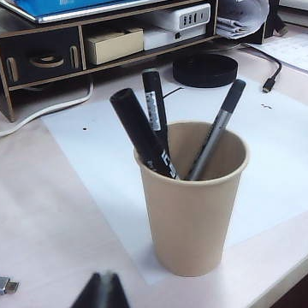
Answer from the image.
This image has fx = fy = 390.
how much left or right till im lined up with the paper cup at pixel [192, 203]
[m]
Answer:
Right 0.037 meters
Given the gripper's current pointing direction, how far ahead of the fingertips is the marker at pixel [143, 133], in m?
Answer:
0.138 meters
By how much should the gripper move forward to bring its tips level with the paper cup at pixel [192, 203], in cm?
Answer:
11.9 centimeters
